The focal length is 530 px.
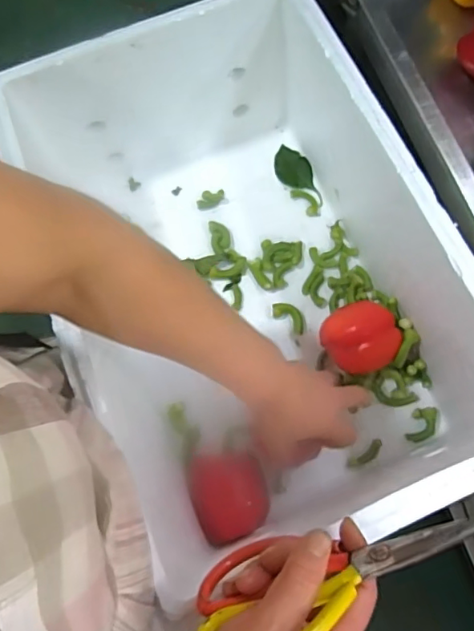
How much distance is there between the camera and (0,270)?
252 millimetres

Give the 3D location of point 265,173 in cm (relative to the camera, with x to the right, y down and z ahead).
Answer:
(3.9, -19.6, 71.2)

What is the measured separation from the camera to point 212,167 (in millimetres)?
721

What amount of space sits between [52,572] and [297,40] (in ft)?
1.924

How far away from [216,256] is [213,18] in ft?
0.918

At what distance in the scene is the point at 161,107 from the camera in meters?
0.645

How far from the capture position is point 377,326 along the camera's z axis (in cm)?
56.9

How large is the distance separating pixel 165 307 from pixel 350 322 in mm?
267

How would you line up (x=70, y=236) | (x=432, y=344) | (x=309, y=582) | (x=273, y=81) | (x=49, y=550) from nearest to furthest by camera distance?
(x=49, y=550)
(x=70, y=236)
(x=309, y=582)
(x=432, y=344)
(x=273, y=81)

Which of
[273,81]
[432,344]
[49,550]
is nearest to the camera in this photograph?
[49,550]

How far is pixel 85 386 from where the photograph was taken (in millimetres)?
434

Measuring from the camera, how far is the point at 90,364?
1.450 ft

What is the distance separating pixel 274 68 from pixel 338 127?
4.62 inches

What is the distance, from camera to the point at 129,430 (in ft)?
1.536

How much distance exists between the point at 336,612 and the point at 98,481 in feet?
0.546

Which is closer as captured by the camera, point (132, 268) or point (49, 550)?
point (49, 550)

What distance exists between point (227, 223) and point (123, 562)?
444mm

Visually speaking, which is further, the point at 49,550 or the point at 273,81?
the point at 273,81

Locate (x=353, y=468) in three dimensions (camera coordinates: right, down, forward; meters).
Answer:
(0.134, 0.173, 0.615)

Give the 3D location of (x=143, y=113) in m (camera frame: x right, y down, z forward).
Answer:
(-0.115, -0.251, 0.644)

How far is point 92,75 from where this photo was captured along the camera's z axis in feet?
1.823

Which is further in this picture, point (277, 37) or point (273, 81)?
point (273, 81)

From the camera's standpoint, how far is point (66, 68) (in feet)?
1.749
